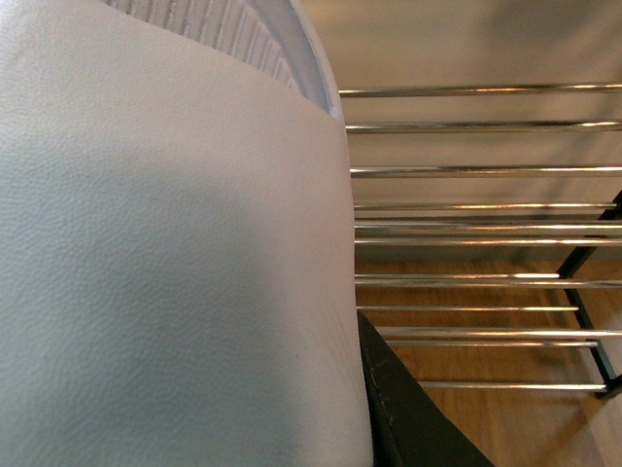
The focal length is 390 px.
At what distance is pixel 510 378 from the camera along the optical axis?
0.580 metres

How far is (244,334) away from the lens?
0.062m

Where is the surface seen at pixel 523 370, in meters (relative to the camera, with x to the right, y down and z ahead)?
(0.325, 0.203, 0.588)

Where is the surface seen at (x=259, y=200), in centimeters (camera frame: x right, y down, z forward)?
(-0.9, -0.6, 6.5)

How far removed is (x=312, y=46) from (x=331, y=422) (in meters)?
0.082

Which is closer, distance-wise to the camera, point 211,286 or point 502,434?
point 211,286

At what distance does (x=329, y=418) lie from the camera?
0.063m

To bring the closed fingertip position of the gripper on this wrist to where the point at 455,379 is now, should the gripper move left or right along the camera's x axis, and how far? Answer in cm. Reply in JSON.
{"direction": "right", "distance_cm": 21.0}

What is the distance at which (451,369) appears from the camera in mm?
591

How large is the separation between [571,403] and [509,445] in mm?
119

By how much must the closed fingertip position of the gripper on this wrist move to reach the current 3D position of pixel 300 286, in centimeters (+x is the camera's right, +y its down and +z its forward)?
(-1.0, -1.4, -3.2)

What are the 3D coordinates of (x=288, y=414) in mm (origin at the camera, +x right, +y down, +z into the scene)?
(-4, 29, 63)

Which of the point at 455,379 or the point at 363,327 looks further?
the point at 455,379

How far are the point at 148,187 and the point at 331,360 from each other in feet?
0.143

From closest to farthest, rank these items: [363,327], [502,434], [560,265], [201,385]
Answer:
[201,385]
[363,327]
[502,434]
[560,265]

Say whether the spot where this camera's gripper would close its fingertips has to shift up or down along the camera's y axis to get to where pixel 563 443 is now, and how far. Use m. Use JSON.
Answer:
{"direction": "down", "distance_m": 0.259}

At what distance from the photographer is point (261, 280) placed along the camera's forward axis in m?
0.064

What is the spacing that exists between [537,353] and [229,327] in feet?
2.212

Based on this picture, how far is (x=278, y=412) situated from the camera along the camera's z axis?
0.062m

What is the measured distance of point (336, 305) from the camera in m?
0.076

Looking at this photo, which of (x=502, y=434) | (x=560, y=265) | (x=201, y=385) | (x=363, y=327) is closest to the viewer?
(x=201, y=385)

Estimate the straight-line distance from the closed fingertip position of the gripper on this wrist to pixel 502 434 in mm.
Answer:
566

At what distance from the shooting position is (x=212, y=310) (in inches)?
2.37

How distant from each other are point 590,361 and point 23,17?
0.748 metres

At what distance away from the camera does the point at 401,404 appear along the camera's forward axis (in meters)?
0.067

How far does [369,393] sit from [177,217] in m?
0.046

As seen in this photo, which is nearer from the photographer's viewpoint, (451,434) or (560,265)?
(451,434)
